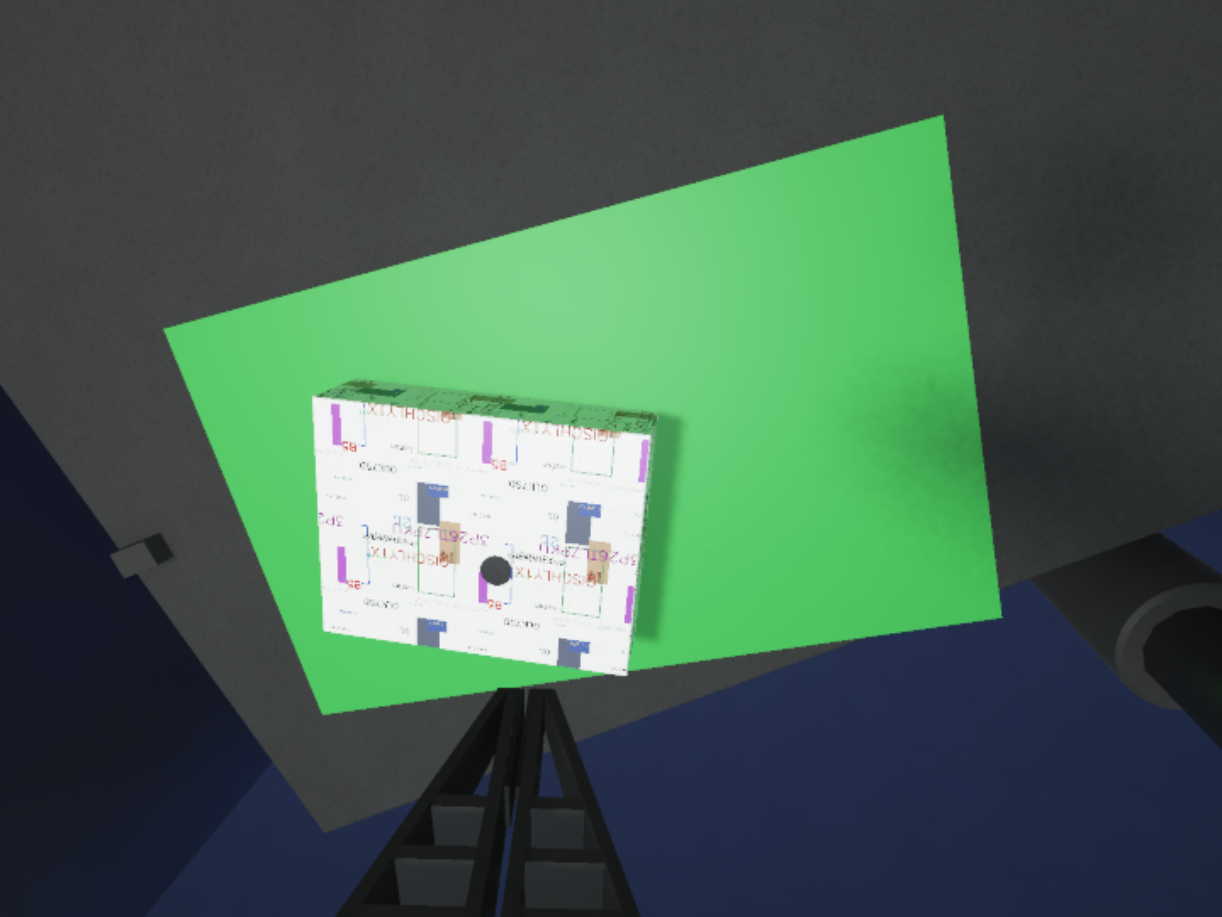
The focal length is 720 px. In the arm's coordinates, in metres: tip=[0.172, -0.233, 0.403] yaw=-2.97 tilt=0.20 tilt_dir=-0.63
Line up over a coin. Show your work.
Coin: at (496, 571)
Where the gripper would land: (661, 361)
Offset right in the image ≈ -0.090 m
Offset up in the image ≈ -0.127 m
Image right, in the arm's axes = (cos(yaw), sin(yaw)) = (cos(-2.97), sin(-2.97)) = (-0.985, -0.171)
Image up, in the arm's axes = (-sin(yaw), cos(yaw)) = (0.171, -0.985)
Move = offset right × image right + offset up × image up = -0.090 × (-0.985, -0.171) + (-0.127) × (0.171, -0.985) = (0.067, 0.140) m
New position = tip + move = (0.172, -0.233) + (0.067, 0.140) = (0.239, -0.093) m
Length of the move = √(0.067² + 0.140²) = 0.155 m
Lined up to begin with (within 0.02 m)? 0.155 ≥ 0.02, so no
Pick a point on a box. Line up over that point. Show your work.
Box: at (472, 503)
Where the gripper would land: (661, 361)
Offset right in the image ≈ -0.106 m
Offset up in the image ≈ -0.084 m
Image right, in the arm's axes = (cos(yaw), sin(yaw)) = (cos(-2.97), sin(-2.97)) = (-0.985, -0.171)
Image up, in the arm's axes = (-sin(yaw), cos(yaw)) = (0.171, -0.985)
Move = offset right × image right + offset up × image up = -0.106 × (-0.985, -0.171) + (-0.084) × (0.171, -0.985) = (0.090, 0.101) m
New position = tip + move = (0.172, -0.233) + (0.090, 0.101) = (0.262, -0.132) m
Length of the move = √(0.090² + 0.101²) = 0.135 m
Lined up to begin with (within 0.02 m)? 0.135 ≥ 0.02, so no
